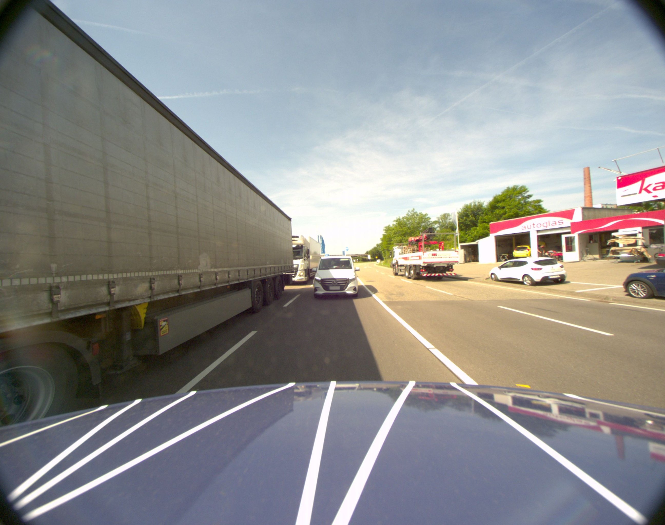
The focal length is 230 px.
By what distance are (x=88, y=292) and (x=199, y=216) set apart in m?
2.38

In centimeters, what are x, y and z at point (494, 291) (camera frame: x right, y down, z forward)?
(815, 132, 1184)

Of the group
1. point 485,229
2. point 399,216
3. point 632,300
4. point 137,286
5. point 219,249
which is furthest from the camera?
point 399,216

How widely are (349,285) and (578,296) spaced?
877cm

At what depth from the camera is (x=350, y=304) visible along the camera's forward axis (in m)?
8.92

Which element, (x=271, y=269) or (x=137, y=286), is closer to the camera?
(x=137, y=286)

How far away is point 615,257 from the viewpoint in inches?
678

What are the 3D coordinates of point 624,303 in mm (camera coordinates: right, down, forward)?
(9191, 1227, 7379)

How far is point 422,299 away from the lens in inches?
384

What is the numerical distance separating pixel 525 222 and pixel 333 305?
86.9 ft

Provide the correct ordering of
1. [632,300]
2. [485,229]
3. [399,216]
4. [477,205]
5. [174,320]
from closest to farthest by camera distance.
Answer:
1. [174,320]
2. [632,300]
3. [485,229]
4. [477,205]
5. [399,216]

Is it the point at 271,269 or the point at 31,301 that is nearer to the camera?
the point at 31,301

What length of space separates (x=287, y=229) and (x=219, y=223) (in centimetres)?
707

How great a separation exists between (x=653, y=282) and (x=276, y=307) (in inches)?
492

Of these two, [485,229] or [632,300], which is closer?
[632,300]

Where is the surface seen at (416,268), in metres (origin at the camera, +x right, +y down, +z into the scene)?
(6.35, 0.29, 18.04)

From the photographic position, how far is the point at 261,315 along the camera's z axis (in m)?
7.67

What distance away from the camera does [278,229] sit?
1017cm

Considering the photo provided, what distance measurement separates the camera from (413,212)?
53.1 m

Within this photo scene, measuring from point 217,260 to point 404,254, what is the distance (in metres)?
18.7

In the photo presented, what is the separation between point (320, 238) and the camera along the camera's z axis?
69.1 metres

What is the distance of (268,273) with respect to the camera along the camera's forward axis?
8.30 m

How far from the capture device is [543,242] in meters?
26.8
